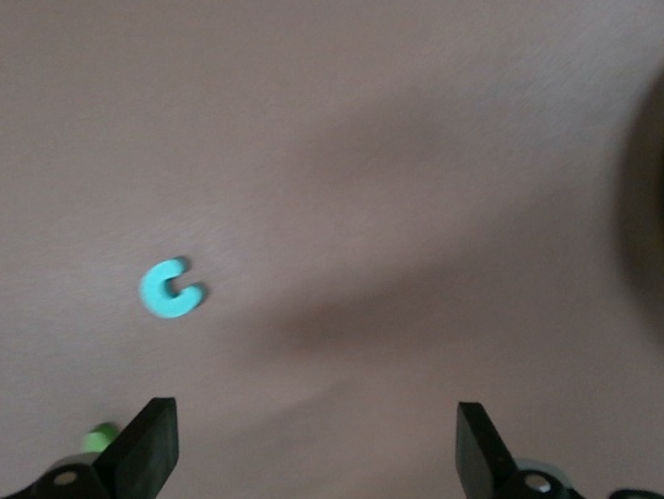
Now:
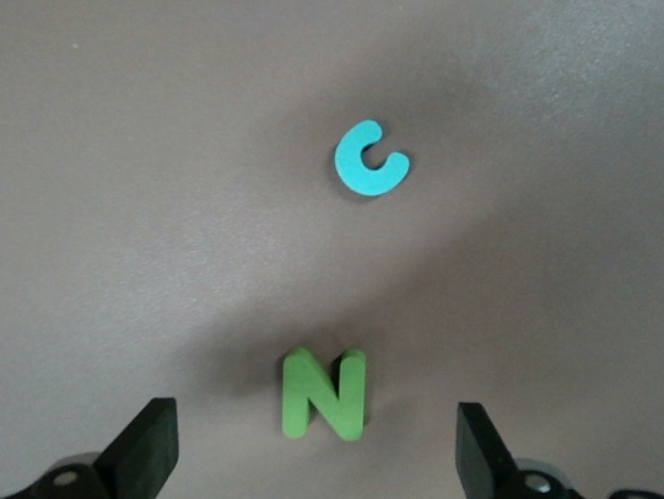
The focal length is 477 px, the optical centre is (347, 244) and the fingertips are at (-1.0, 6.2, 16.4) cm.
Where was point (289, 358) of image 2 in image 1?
[93, 433]
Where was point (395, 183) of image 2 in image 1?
[190, 308]
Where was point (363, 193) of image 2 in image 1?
[164, 316]
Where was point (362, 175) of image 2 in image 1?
[163, 302]
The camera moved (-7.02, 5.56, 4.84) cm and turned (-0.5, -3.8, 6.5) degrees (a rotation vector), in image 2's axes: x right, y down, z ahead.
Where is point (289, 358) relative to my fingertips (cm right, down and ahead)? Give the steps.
Same point in image 1: (93, 433)
Lens distortion: small
With the camera's turn undone = (93, 433) rotated by (0.5, 3.8, -6.5) degrees = (155, 447)
Parallax in x = 155 - 289 = -134 px
Pixels from centre = 155 - 347 = -192 px
Depth = (focal length * move right - pixels from centre * move ahead) / parallax = (477 * (-7.02) - (-192) * 4.84) / (-134) = (-3348.54 - (-929.28)) / (-134) = -2419.26 / (-134) = 18.1 cm
Right of the camera = (x - centre x) * depth / focal length = (289 - 347) * 18.1 / 477 = -2.2 cm
Down from the camera = (y - centre y) * depth / focal length = (358 - 244) * 18.1 / 477 = 4.3 cm
From the fingertips = (right, down, depth) - fingertips = (-2.2, 4.3, 18.1) - (-1.0, 6.2, 16.4) = (-1.2, -1.9, 1.7) cm
Between the fingers? no
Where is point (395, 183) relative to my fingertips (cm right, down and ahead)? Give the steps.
Same point in image 1: (190, 308)
Lens distortion: small
With the camera's turn undone = (190, 308) rotated by (0.5, 3.8, -6.5) degrees = (232, 318)
Parallax in x = 232 - 395 = -163 px
Pixels from centre = 232 - 347 = -115 px
Depth = (focal length * move right - pixels from centre * move ahead) / parallax = (477 * (-7.02) - (-115) * 4.84) / (-163) = (-3348.54 - (-556.6)) / (-163) = -2791.94 / (-163) = 17.1 cm
Right of the camera = (x - centre x) * depth / focal length = (395 - 347) * 17.1 / 477 = 1.7 cm
Down from the camera = (y - centre y) * depth / focal length = (183 - 244) * 17.1 / 477 = -2.2 cm
From the fingertips = (right, down, depth) - fingertips = (1.7, -2.2, 17.1) - (-1.0, 6.2, 16.4) = (2.7, -8.4, 0.7) cm
Between the fingers? no
